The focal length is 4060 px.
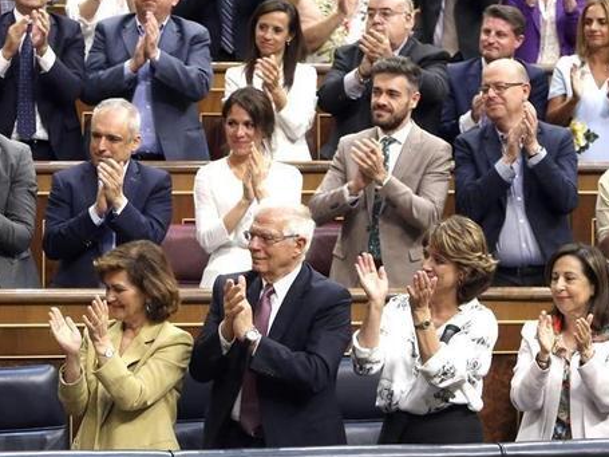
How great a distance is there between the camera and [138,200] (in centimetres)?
1038

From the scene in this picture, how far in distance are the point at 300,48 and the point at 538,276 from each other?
181 cm

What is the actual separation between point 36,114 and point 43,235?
1.43 metres

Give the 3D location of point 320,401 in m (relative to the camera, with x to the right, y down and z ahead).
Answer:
(0.03, 0.36, 8.54)

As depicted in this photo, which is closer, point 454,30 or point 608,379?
point 608,379

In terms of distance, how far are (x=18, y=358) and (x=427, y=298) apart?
1.49 meters

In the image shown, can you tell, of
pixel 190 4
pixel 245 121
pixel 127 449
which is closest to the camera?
pixel 127 449

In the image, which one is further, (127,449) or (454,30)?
(454,30)

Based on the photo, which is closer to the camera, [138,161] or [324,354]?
[324,354]

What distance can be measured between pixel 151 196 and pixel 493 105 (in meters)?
1.04

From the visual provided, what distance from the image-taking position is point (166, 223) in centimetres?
1042

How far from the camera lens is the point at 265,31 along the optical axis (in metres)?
12.0

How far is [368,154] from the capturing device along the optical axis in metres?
10.2

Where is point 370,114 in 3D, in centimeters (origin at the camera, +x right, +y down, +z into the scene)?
(19, -34, 1206)

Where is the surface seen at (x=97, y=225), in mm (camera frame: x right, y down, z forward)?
(-517, -7, 10107)

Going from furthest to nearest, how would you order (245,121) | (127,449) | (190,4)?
(190,4) > (245,121) > (127,449)

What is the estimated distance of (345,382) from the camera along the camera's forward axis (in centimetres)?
972

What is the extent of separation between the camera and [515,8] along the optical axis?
1279 centimetres

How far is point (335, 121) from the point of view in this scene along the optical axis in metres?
12.3

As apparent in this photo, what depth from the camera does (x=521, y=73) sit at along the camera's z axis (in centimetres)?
1093

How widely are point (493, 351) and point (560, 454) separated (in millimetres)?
1702

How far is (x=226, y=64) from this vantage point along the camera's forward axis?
42.9ft

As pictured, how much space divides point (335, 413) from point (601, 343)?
76 centimetres
